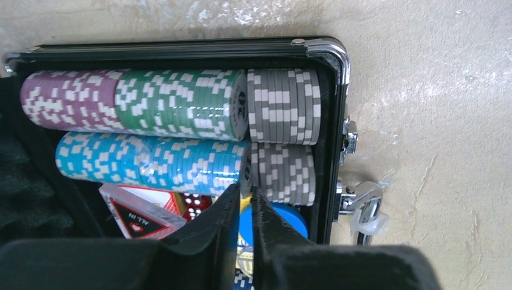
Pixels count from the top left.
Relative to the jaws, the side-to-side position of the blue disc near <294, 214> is 3.0 centimeters right.
